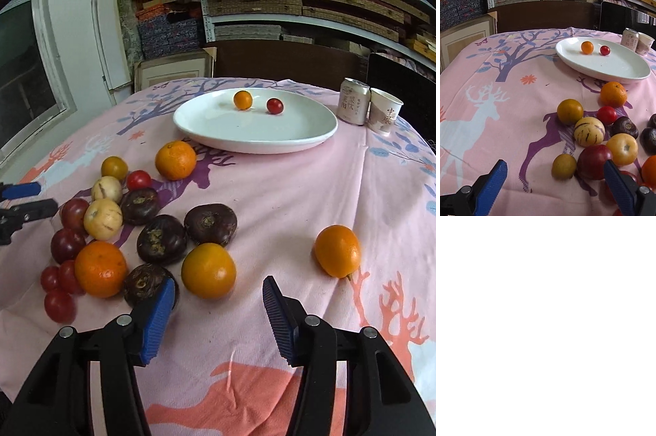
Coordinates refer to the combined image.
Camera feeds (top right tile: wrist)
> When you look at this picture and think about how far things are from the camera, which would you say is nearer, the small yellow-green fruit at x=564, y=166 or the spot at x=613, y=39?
The small yellow-green fruit at x=564, y=166.
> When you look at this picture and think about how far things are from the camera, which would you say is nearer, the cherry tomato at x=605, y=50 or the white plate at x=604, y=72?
The white plate.
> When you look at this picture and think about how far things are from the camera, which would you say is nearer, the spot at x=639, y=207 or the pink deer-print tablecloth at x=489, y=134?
The spot at x=639, y=207.
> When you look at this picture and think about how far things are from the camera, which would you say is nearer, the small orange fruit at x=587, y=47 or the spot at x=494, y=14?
The small orange fruit at x=587, y=47.
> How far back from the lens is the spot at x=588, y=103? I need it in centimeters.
23.1 centimeters.
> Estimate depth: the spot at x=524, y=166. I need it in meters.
0.157 meters.
